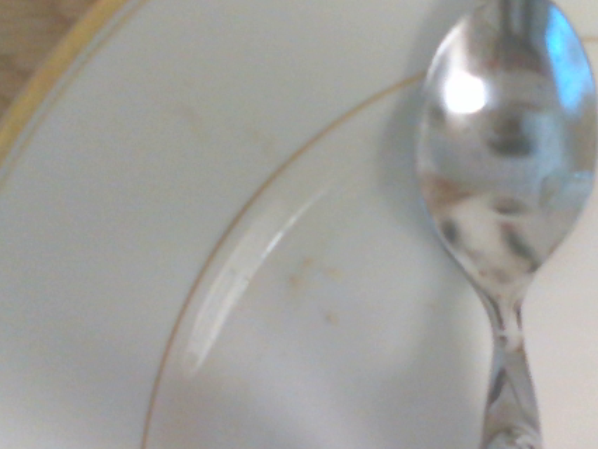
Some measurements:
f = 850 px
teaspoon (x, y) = (x=511, y=146)
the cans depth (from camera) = Not in this picture.
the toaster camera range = Can't see any toaster.
